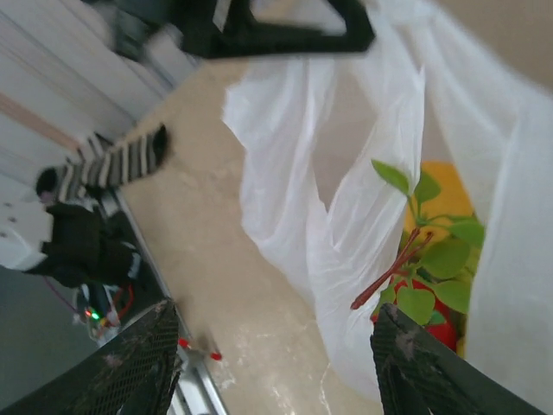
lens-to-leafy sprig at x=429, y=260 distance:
20 cm
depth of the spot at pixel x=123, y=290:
48 cm
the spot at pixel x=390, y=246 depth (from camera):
18 cm
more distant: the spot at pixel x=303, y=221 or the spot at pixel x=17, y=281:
the spot at pixel x=17, y=281
